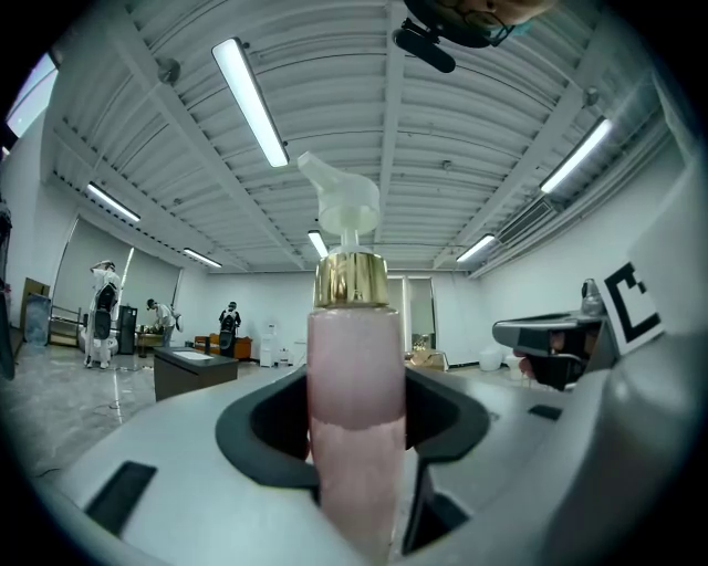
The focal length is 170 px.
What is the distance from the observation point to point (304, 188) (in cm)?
209.4

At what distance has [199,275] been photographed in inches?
180.74

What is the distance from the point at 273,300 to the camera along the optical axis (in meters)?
4.81

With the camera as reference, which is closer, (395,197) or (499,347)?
(395,197)

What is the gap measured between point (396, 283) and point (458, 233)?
229.1 cm

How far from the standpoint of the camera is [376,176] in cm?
193.9

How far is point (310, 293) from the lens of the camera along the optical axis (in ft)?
15.91

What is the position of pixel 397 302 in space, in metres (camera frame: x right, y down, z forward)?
(1.343, 0.563, 4.768)

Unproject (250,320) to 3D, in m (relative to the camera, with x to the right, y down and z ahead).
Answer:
(-3.133, 1.145, 4.655)

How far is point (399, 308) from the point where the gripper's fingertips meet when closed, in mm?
4862

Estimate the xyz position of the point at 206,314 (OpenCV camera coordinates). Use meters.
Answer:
(-5.062, 1.094, 4.686)

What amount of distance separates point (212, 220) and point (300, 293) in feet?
9.75

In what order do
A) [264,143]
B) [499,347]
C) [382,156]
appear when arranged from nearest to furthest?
1. [264,143]
2. [382,156]
3. [499,347]

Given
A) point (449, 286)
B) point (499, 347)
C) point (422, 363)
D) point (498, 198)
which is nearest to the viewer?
point (498, 198)

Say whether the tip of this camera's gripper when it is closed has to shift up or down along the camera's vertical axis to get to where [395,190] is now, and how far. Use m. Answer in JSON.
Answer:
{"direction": "up", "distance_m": 1.378}

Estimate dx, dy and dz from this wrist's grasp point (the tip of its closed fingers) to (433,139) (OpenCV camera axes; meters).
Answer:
(0.865, -1.598, 1.249)

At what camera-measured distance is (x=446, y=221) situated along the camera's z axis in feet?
9.07

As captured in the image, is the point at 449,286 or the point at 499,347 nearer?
the point at 499,347

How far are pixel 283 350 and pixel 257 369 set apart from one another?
882 mm

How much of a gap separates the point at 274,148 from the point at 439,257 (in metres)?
4.20

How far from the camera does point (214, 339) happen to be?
422.3 centimetres

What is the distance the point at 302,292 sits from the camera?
191.21 inches

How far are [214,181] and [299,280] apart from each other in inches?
137.75

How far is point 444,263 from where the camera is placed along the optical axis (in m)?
4.55

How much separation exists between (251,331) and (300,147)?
4940mm

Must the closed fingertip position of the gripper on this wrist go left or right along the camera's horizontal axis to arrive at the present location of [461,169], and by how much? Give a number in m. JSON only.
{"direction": "right", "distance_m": 1.396}

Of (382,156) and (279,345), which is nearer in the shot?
(382,156)
